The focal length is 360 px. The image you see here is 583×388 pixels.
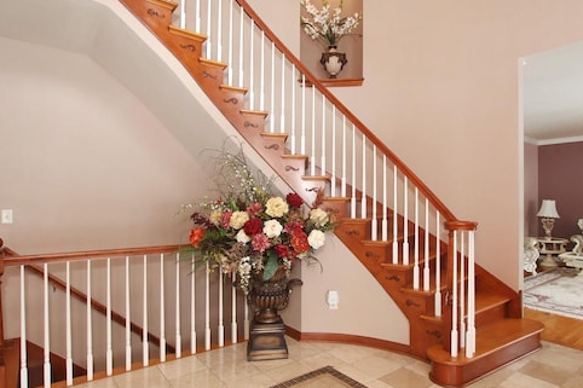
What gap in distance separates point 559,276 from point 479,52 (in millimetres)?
4177

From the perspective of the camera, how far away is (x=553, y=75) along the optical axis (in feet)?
11.6

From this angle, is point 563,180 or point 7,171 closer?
point 7,171

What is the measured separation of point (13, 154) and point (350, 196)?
9.44 ft

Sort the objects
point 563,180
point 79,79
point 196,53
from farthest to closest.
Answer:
1. point 563,180
2. point 79,79
3. point 196,53

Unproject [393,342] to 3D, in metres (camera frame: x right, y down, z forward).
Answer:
(0.82, 1.18, 2.81)

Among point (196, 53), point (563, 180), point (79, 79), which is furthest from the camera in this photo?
point (563, 180)

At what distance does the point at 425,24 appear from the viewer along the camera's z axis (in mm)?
3709

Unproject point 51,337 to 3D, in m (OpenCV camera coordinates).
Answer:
(-2.06, 1.25, 3.33)

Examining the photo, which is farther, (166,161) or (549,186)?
(549,186)

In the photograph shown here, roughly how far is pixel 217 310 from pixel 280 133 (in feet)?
7.10

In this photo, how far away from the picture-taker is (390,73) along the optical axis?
156 inches

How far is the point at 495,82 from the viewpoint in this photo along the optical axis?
10.6 ft

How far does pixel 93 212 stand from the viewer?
353cm

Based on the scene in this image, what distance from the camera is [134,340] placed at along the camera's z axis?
12.4 ft

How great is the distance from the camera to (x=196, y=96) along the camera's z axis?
2908 millimetres

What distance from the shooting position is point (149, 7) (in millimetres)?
2720

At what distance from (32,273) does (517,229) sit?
13.9 ft

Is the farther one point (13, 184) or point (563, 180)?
point (563, 180)

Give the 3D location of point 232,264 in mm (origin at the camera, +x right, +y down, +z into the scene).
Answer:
(-404, 494, 2603)

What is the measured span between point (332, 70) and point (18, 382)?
4.09 meters

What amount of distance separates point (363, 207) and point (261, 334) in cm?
128

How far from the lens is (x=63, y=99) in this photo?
3397mm
